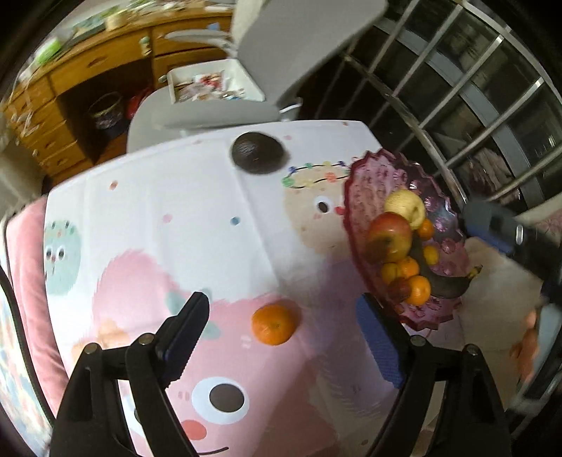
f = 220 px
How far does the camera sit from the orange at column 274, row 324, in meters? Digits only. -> 0.210
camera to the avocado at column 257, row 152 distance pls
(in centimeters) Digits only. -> 26.5
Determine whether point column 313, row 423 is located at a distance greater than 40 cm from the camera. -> no
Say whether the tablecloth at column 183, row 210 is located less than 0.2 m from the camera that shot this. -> no
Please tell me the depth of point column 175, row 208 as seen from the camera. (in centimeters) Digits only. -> 25.8
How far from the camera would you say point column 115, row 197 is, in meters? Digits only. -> 0.240
